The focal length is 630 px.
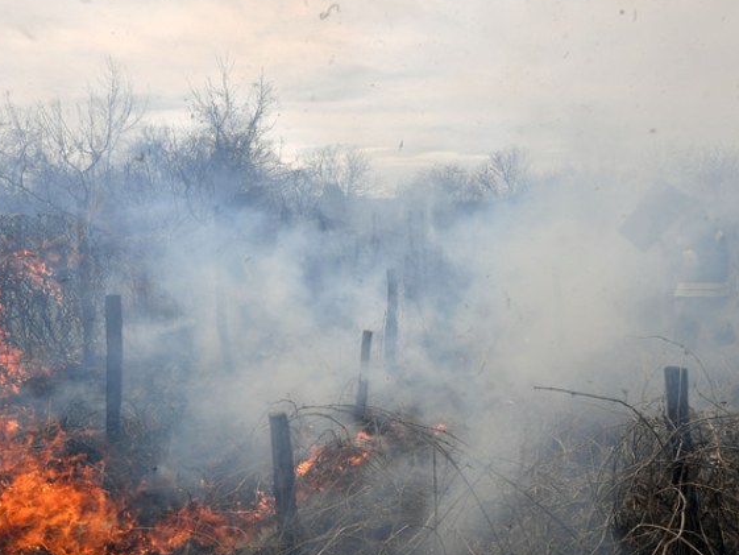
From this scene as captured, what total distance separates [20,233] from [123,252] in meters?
2.44

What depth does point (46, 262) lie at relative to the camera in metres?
9.29

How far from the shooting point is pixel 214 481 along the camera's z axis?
6080 millimetres

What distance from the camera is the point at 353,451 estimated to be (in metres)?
5.69

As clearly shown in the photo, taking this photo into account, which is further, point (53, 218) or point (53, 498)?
point (53, 218)

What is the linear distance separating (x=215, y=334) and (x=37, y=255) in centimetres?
479

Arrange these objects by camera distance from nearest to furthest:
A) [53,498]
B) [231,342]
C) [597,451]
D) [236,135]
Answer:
[53,498] < [597,451] < [231,342] < [236,135]

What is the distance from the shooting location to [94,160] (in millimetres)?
13090

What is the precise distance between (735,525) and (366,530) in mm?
2383

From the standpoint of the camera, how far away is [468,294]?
14800mm

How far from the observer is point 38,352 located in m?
9.17

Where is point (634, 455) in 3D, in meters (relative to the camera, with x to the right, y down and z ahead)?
(1.68, 1.13, 3.89)

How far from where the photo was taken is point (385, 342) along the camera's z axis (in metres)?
10.7

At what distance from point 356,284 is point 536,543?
11.0 meters

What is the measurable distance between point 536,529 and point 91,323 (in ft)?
27.0

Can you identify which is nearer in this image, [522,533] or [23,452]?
[522,533]

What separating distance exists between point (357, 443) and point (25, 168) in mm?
10730

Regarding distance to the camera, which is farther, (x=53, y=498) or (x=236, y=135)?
(x=236, y=135)

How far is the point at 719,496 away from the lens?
3609 millimetres

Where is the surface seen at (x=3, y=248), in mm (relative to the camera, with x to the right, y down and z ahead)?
(-4699, -369, 8371)

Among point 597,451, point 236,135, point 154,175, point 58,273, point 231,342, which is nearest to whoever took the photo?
point 597,451

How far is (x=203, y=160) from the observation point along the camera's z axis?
14.1 metres

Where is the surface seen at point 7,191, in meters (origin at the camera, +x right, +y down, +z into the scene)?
(-8.46, -2.00, 15.25)
